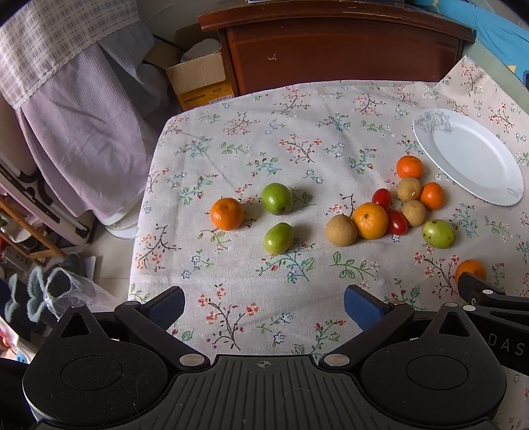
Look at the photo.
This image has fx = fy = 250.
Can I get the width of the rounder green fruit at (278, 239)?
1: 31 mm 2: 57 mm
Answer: 1
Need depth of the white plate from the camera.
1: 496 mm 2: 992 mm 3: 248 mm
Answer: 3
